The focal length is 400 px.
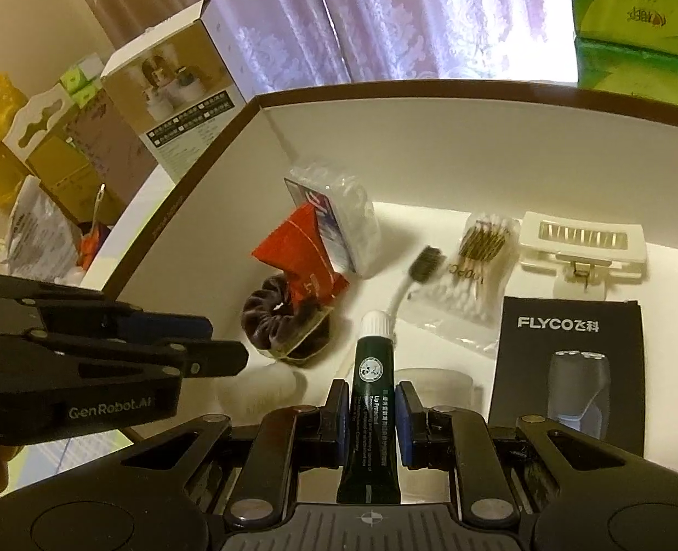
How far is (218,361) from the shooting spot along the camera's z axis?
19.5 cm

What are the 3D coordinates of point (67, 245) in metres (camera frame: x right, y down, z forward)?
(-0.780, -0.094, 0.985)

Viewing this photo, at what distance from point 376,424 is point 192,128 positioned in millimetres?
424

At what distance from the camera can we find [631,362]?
0.526ft

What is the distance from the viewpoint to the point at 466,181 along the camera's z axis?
0.279 m

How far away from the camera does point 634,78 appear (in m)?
0.261

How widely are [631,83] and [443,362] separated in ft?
0.985

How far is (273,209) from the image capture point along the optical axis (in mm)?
345

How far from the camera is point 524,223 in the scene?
0.251 meters

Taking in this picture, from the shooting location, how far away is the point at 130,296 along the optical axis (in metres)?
0.240

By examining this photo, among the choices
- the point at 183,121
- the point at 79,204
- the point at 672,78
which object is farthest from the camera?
the point at 79,204

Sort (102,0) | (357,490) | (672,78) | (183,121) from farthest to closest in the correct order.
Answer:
(102,0), (183,121), (672,78), (357,490)

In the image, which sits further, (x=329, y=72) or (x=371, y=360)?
(x=329, y=72)

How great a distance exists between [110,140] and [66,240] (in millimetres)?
310

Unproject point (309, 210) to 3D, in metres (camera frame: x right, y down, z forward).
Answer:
(-0.020, -0.043, 0.271)

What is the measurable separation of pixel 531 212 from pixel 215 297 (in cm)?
23.8

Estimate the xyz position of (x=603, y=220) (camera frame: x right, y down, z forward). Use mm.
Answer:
(182, -40, 240)

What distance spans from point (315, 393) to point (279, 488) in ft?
0.683

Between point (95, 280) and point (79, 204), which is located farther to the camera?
point (79, 204)

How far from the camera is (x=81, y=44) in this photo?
1389 mm

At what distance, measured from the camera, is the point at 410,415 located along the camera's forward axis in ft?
0.339

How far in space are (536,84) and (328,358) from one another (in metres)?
0.219
